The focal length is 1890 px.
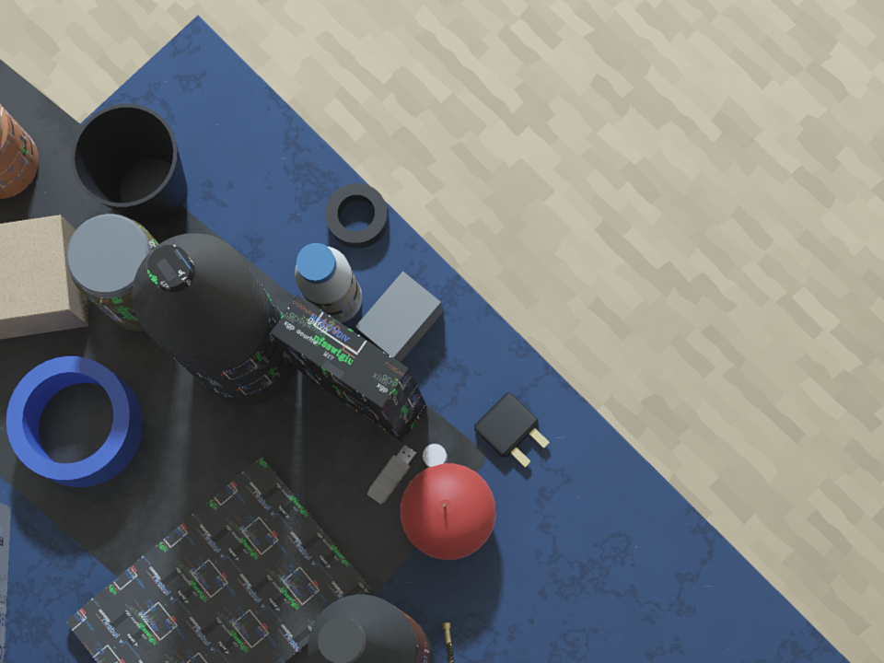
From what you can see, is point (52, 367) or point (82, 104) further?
point (82, 104)

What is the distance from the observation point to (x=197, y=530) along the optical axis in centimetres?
155.5

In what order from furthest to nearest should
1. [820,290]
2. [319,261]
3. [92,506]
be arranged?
[820,290]
[92,506]
[319,261]

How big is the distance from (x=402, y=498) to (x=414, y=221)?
36.94 inches

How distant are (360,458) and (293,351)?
0.550 ft

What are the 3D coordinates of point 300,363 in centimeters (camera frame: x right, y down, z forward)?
(-11.2, 2.5, 149.7)

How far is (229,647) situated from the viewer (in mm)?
1533

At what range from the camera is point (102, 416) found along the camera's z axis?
5.240 feet

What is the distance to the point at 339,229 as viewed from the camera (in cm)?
159.6

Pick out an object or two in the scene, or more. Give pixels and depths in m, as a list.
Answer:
- block [400,317]: 1.560 m

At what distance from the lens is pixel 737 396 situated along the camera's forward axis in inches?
92.18

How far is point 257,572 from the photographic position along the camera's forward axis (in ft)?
5.066

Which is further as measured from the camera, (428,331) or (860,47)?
(860,47)

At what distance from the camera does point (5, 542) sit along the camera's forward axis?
1568 millimetres

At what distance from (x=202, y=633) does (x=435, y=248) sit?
95.7 centimetres

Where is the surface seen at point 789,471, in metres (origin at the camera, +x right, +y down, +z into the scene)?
(0.425, 0.171, 2.318)

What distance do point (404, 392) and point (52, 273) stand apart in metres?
0.325

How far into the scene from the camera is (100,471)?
1.548 meters
